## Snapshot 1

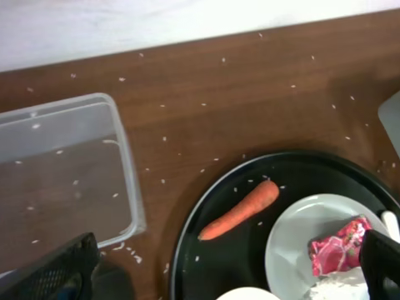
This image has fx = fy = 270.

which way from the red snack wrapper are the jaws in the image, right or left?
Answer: left
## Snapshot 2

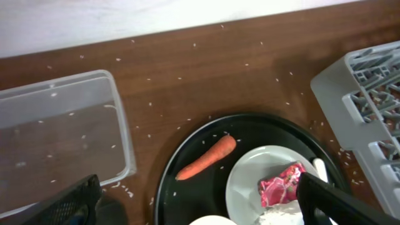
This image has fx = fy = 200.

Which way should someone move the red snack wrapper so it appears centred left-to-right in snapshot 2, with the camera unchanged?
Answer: left
